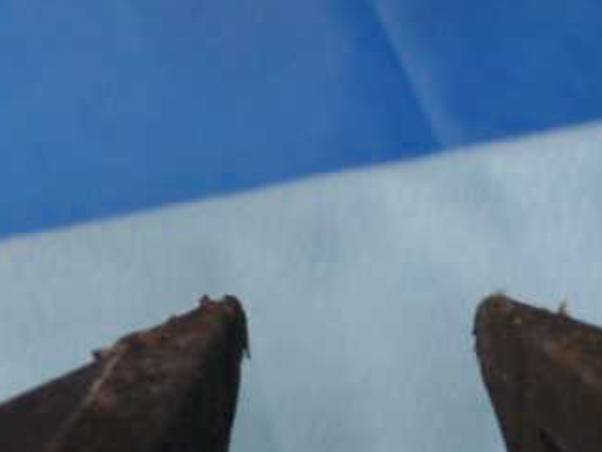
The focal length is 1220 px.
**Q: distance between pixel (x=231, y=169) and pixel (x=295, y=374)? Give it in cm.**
9.6 centimeters

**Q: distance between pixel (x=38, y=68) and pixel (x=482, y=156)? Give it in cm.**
16.6 centimeters

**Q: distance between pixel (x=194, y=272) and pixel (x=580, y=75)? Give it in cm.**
17.4 centimeters

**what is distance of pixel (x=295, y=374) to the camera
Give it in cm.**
34.9 centimeters

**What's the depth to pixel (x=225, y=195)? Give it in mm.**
386 millimeters

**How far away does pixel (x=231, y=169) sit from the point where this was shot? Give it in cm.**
41.9 centimeters

